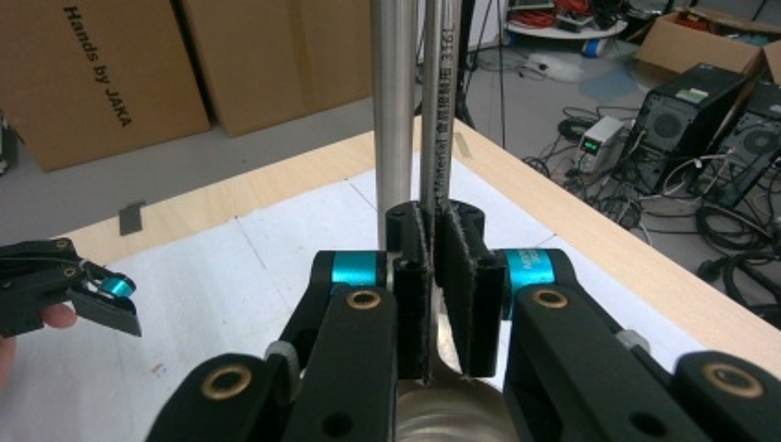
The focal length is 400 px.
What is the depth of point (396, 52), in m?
0.18
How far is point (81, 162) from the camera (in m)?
1.55
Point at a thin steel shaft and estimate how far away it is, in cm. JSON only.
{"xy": [400, 93], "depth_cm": 19.4}
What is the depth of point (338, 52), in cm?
176.7
